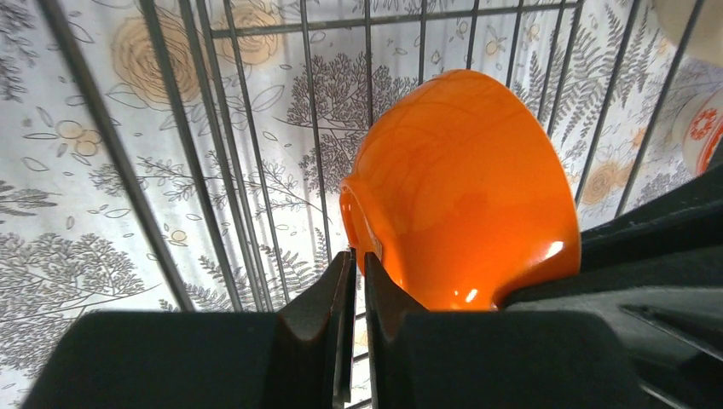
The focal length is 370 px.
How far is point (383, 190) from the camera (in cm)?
13.1
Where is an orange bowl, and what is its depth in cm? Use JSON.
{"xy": [460, 187], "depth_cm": 11.8}
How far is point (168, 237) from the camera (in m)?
0.205
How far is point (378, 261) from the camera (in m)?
0.126
